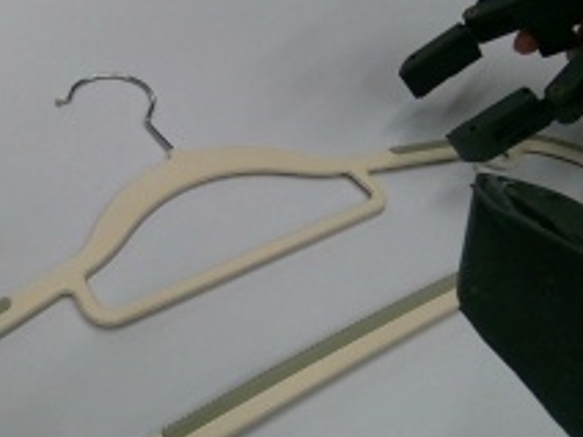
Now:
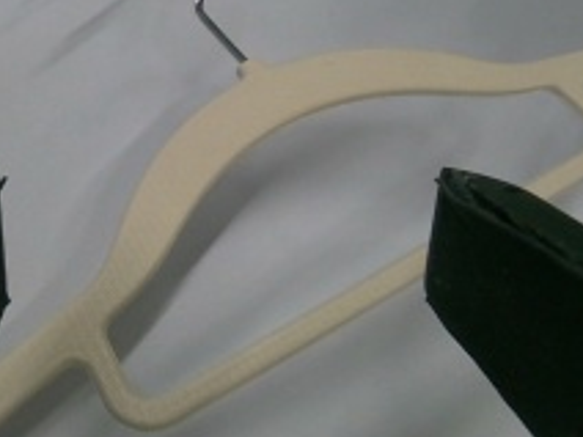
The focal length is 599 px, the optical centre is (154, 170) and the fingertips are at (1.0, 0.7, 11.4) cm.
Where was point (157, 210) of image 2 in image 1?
[115, 222]
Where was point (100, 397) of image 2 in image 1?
[79, 311]
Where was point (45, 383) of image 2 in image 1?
[46, 303]
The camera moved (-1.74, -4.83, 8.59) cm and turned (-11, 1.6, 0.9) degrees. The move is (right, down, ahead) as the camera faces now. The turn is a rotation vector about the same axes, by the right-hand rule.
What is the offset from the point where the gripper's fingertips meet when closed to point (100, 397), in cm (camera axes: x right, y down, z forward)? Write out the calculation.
Same point in image 1: (79, 311)
Lens distortion: small
Without the rotation = (79, 311) rotated by (11, -1.6, -0.9) degrees = (65, 195)
Disparity in y = 195 − 397 = -202 px
Pixels from centre = 195 − 170 = 25 px
Depth = (focal length × move down − pixels from centre × move ahead) / disparity = (599 × (-4.83) − 25 × 8.59) / (-202) = (-2893.17 − 214.75) / (-202) = -3107.92 / (-202) = 15.4 cm
Right of the camera = (x − centre x) × depth / focal length = (100 − 154) × 15.4 / 599 = -1.4 cm
Down from the camera = (y − centre y) × depth / focal length = (397 − 170) × 15.4 / 599 = 5.8 cm
From the fingertips = (right, down, depth) − fingertips = (-1.4, 5.8, 15.4) − (1.0, 0.7, 11.4) = (-2.4, 5.1, 4.0) cm
Is that point where the fingertips would close? no
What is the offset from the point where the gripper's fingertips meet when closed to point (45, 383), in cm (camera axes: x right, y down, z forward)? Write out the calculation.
Same point in image 1: (46, 303)
Lens distortion: small
Without the rotation = (46, 303) rotated by (11, -1.6, -0.9) degrees = (33, 188)
Disparity in y = 188 − 383 = -195 px
Pixels from centre = 188 − 170 = 18 px
Depth = (focal length × move down − pixels from centre × move ahead) / disparity = (599 × (-4.83) − 18 × 8.59) / (-195) = (-2893.17 − 154.62) / (-195) = -3047.79 / (-195) = 15.6 cm
Right of the camera = (x − centre x) × depth / focal length = (45 − 154) × 15.6 / 599 = -2.8 cm
Down from the camera = (y − centre y) × depth / focal length = (383 − 170) × 15.6 / 599 = 5.5 cm
From the fingertips = (right, down, depth) − fingertips = (-2.8, 5.5, 15.6) − (1.0, 0.7, 11.4) = (-3.8, 4.8, 4.2) cm
Is that point where the fingertips would close? no
